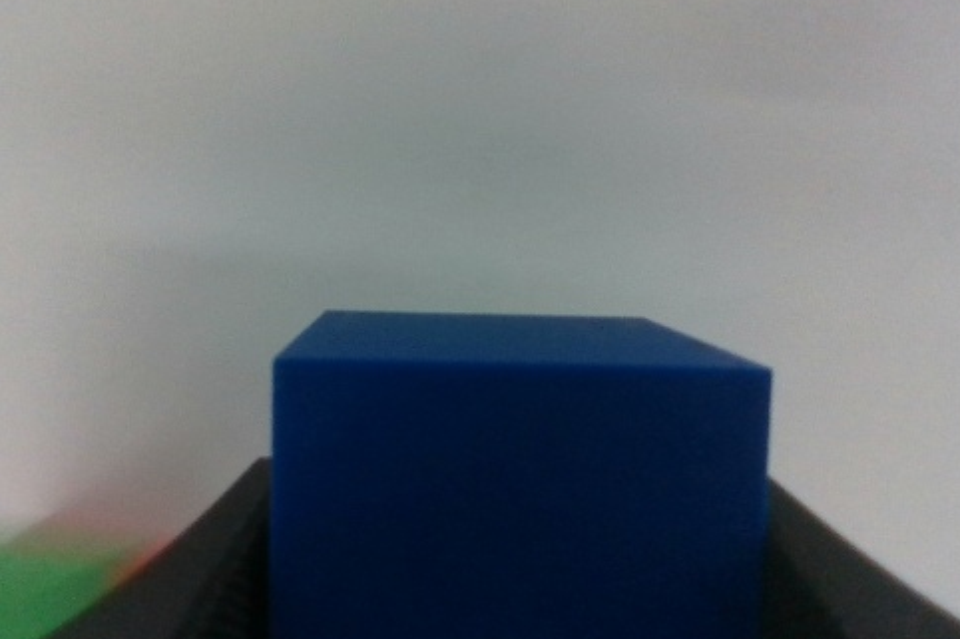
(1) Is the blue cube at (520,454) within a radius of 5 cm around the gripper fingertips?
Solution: Yes
